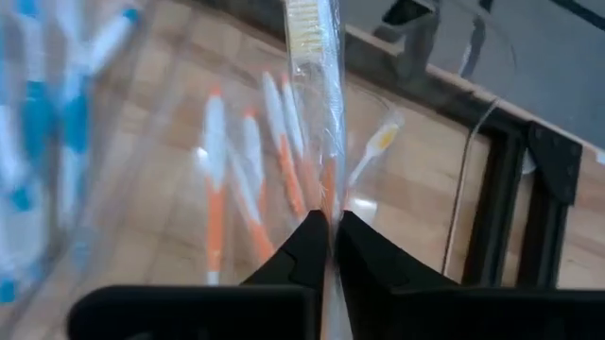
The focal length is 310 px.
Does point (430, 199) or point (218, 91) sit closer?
point (218, 91)

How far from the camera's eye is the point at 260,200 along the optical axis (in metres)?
0.229

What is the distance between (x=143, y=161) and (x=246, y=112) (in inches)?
3.20

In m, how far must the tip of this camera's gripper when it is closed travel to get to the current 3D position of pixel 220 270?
0.137

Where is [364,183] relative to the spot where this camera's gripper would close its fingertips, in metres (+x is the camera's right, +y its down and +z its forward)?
(0.041, -0.008, 0.143)

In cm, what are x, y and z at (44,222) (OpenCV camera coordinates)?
(-15.6, 3.1, 18.5)

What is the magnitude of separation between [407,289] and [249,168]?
0.185 metres

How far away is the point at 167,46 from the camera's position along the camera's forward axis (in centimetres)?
23.0

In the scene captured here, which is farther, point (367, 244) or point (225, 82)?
point (225, 82)

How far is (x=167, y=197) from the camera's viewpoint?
0.215 metres

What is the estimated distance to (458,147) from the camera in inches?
10.98

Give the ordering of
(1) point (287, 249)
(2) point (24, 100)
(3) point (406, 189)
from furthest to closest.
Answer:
(3) point (406, 189) > (2) point (24, 100) > (1) point (287, 249)

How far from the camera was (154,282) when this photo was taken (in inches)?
8.10

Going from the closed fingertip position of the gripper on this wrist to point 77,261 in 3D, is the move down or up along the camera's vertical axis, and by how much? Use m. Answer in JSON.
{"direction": "down", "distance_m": 0.040}

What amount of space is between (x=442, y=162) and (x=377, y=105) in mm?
78

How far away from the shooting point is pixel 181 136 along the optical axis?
22.4cm

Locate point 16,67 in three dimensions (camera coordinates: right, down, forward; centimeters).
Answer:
(-17.8, -6.5, 19.1)

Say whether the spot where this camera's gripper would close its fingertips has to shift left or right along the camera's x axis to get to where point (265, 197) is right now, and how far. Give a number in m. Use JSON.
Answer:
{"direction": "left", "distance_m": 0.038}

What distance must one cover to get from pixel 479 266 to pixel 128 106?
0.995ft

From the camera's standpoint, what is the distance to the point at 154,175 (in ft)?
0.707

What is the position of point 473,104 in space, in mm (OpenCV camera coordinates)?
(151, -59, 270)

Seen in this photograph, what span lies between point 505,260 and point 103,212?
0.315 m

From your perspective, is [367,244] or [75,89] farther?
[75,89]

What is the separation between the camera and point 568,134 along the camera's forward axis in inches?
11.44

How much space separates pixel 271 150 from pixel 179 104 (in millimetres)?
76

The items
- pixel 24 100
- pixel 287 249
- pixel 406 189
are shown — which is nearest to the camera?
pixel 287 249

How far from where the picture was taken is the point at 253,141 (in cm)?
23.4
